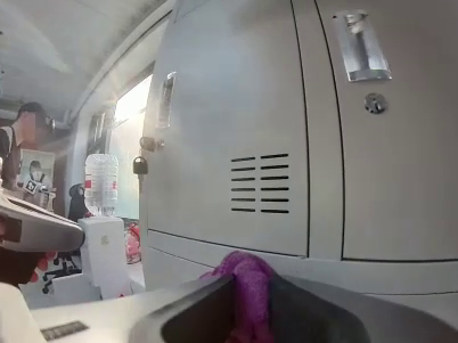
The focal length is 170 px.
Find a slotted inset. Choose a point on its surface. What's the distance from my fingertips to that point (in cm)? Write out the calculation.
Where the fingertips would meet: pixel (244, 267), depth ≈ 10.7 cm
Slotted inset: pixel (259, 179), depth ≈ 17.4 cm
Forward = object depth - fingertip depth = 17.4 - 10.7 = 6.7 cm
Right of the fingertips ≈ 1.2 cm
Down from the fingertips ≈ -6.1 cm
Total distance = sqrt(forward^2 + right^2 + down^2) = sqrt(6.7^2 + 1.2^2 + (-6.1)^2) = 9.1 cm
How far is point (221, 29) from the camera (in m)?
0.212
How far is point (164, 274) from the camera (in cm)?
23.9
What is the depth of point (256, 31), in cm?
18.4
